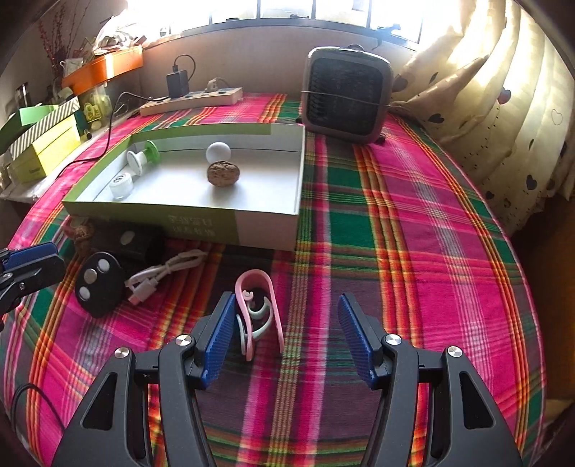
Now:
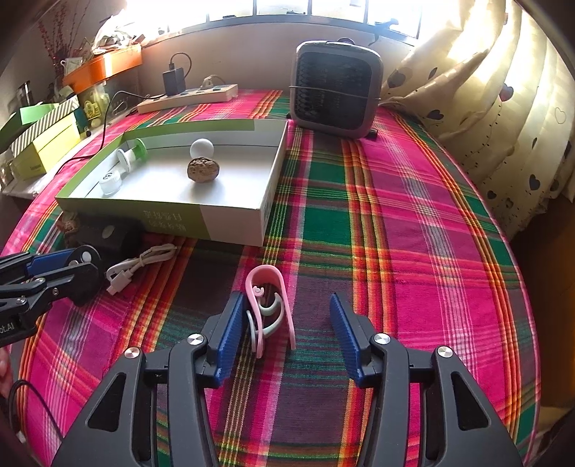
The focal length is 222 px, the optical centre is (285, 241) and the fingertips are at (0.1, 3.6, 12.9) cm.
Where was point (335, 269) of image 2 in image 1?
[364, 271]
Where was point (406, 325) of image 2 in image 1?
[429, 320]
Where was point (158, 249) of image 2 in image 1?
[185, 256]
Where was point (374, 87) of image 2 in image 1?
[385, 94]
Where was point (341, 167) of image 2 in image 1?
[356, 172]
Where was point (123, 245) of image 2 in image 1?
[148, 252]
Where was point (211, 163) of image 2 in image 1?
[233, 167]
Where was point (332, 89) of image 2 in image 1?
[345, 96]
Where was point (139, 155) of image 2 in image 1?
[150, 157]
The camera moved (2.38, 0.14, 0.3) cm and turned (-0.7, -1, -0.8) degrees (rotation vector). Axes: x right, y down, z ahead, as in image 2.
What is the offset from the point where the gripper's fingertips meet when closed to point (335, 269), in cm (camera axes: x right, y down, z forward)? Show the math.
Same point in image 1: (364, 271)
Lens distortion: too large to triangulate
Depth by eye ≈ 14.2 cm
Right of the camera = (x − centre x) × depth / focal length = (335 − 285) × 14.2 / 222 = 3.2 cm
Down from the camera = (y − centre y) × depth / focal length = (269 − 241) × 14.2 / 222 = 1.8 cm
From the fingertips = (right, down, depth) − fingertips = (3.2, 1.8, 14.2) − (0.1, 3.6, 12.9) = (3.1, -1.8, 1.3) cm
Would the fingertips close on that exact spot? no
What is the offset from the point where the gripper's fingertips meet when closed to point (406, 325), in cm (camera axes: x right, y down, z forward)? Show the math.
Same point in image 1: (429, 320)
Lens distortion: too large to triangulate
Depth by eye ≈ 11.7 cm
Right of the camera ≈ 7.6 cm
Down from the camera ≈ 5.3 cm
From the fingertips = (right, down, depth) − fingertips = (7.6, 5.3, 11.7) − (0.1, 3.6, 12.9) = (7.5, 1.7, -1.2) cm
Would the fingertips close on that exact spot? no
